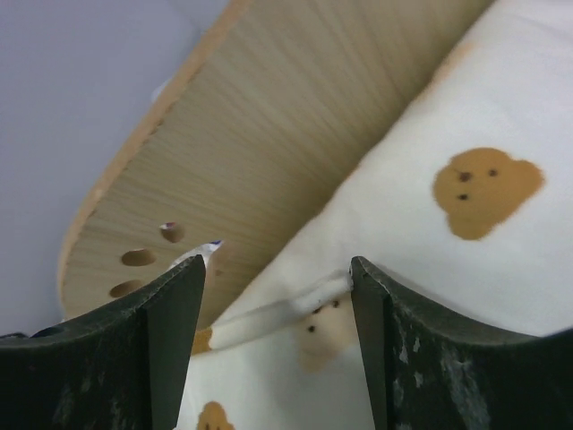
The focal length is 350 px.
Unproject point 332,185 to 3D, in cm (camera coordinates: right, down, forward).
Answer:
(2.9, -2.1, 23.4)

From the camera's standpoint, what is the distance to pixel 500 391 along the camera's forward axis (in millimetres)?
47

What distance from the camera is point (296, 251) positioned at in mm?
179

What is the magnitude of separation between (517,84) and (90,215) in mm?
192

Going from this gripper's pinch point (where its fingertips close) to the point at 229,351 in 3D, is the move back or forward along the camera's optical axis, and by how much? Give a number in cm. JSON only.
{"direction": "forward", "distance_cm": 2.1}

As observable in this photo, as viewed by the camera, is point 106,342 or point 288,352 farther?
point 288,352

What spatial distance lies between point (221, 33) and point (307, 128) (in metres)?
0.07

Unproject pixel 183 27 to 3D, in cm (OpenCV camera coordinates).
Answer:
(-18.8, -33.7, 61.7)

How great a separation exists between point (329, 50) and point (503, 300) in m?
0.13

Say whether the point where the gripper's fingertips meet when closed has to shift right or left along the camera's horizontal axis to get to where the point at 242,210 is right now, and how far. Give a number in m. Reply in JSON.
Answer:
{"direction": "left", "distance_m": 0.021}

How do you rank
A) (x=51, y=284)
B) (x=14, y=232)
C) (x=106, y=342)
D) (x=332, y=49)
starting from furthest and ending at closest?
1. (x=51, y=284)
2. (x=14, y=232)
3. (x=332, y=49)
4. (x=106, y=342)

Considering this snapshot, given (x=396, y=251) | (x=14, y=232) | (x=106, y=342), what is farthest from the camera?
(x=14, y=232)

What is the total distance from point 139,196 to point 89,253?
3.8cm

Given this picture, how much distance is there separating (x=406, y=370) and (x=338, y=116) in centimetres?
15.0

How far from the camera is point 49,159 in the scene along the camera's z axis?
21.43 inches

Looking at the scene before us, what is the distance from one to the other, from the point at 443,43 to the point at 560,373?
0.21 metres

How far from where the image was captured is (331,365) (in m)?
0.13

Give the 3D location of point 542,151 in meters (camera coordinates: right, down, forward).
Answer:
(0.094, -0.025, 0.129)

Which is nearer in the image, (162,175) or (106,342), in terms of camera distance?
(106,342)

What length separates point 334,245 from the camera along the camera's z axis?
6.38 inches

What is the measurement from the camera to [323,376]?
0.439 ft

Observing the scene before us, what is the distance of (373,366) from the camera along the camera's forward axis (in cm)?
10.6

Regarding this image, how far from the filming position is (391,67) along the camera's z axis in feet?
0.64

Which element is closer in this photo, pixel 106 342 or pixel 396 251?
pixel 106 342

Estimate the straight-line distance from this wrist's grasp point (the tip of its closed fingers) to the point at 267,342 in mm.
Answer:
38

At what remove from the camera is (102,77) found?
55.5cm

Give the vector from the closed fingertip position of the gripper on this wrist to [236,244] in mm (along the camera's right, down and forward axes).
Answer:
(-27, -3, 70)
